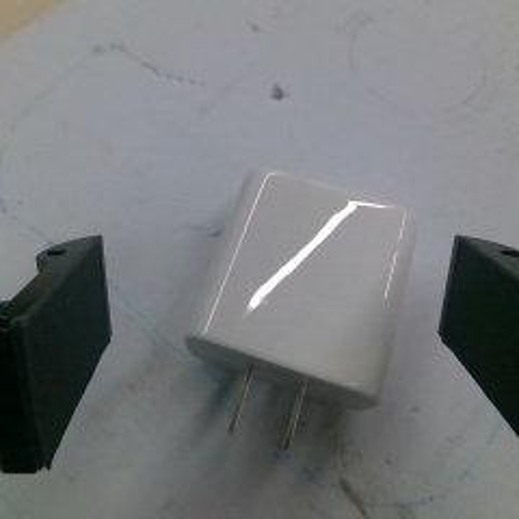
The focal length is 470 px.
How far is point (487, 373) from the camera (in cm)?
8.9
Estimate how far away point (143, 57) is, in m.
0.17
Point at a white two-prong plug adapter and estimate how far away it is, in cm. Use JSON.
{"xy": [308, 293], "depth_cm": 11.0}
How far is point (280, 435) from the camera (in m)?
0.12
